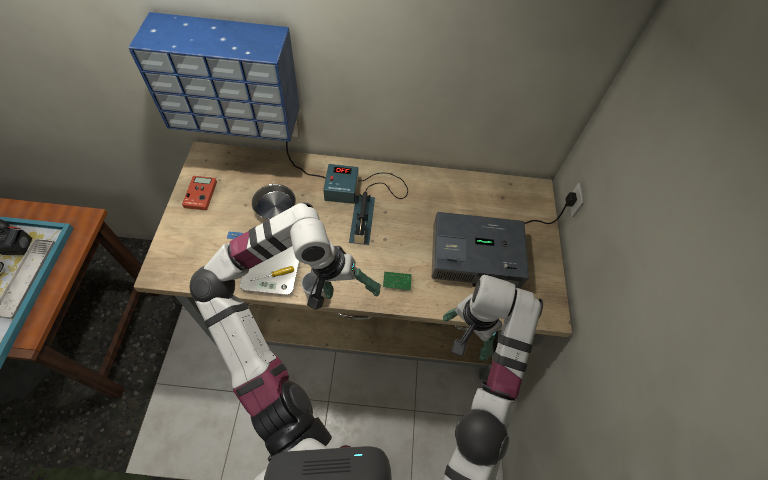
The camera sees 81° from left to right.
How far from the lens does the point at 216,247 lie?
59.45 inches

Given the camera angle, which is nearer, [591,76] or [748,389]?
[748,389]

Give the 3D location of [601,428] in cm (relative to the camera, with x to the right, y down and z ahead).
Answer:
(57.8, 50.1, 120.5)

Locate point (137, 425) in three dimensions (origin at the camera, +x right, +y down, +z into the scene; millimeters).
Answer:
(-1084, 816, 1994)

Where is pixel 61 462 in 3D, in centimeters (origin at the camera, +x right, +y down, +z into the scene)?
(-135.5, 93.5, 190.5)

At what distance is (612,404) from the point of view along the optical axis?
116.4 centimetres

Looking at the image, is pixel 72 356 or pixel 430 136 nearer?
pixel 430 136

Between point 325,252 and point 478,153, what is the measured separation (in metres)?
0.996

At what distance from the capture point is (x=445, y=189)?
1.690 m

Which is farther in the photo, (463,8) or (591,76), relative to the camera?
(591,76)

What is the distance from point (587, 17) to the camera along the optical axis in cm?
119.0

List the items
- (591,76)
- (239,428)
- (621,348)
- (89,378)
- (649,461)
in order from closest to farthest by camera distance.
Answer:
(649,461) → (621,348) → (591,76) → (89,378) → (239,428)

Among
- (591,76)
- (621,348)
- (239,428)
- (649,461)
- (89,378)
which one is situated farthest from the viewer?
(239,428)

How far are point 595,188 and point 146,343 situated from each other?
206.2 cm

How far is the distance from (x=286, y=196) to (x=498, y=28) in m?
0.871

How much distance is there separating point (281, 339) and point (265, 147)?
824 millimetres

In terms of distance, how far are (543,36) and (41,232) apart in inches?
72.07

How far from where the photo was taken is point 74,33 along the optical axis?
1374 millimetres

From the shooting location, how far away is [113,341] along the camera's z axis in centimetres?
198.7

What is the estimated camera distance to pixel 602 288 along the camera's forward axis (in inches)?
50.37

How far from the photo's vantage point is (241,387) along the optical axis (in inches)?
34.00

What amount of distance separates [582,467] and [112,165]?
2.067 meters

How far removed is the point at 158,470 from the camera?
6.264ft
